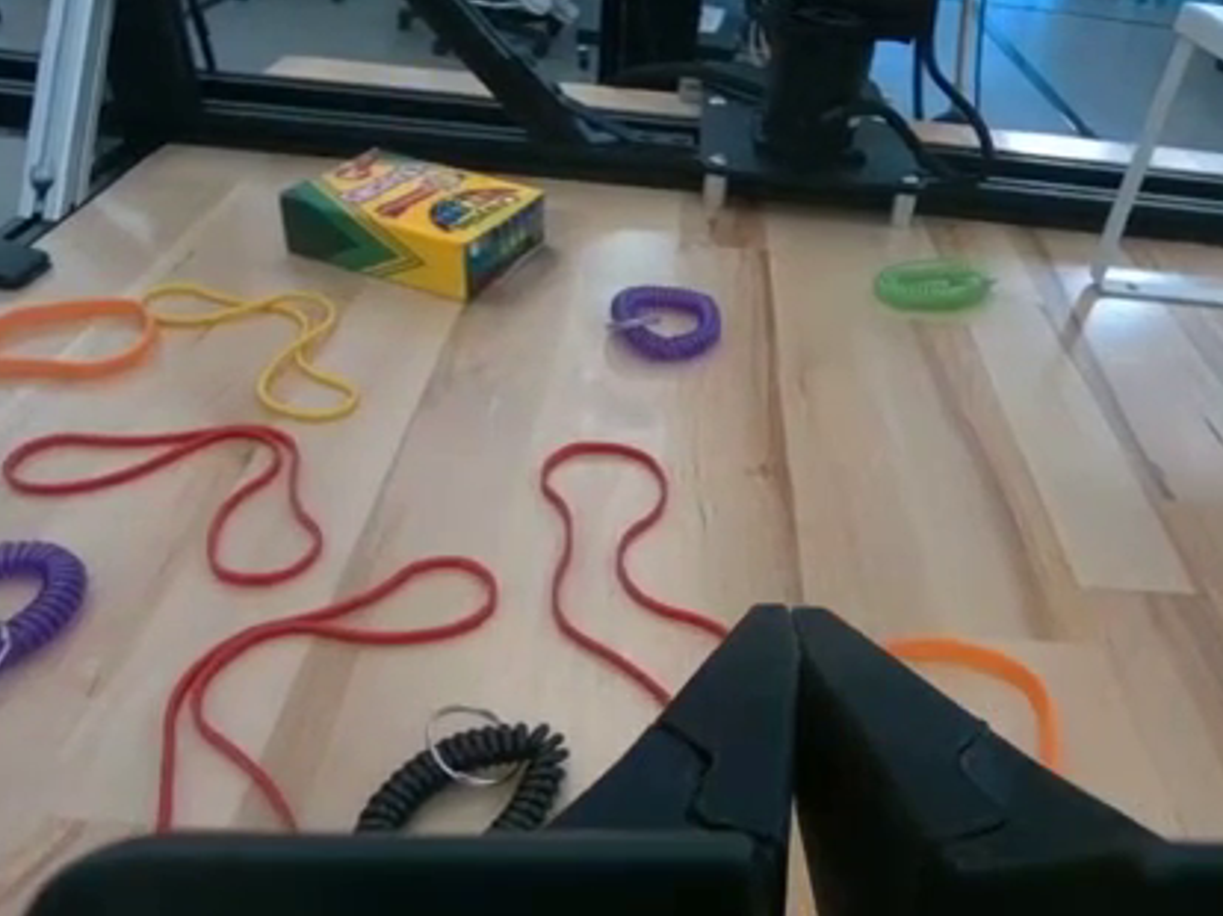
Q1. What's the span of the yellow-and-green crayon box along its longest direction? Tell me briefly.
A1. It's about 10.9 centimeters long.

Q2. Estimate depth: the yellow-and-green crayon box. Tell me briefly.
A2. Depth: 41.8 centimeters.

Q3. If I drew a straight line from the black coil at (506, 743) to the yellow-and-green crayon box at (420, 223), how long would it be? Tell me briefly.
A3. Around 26.8 centimeters.

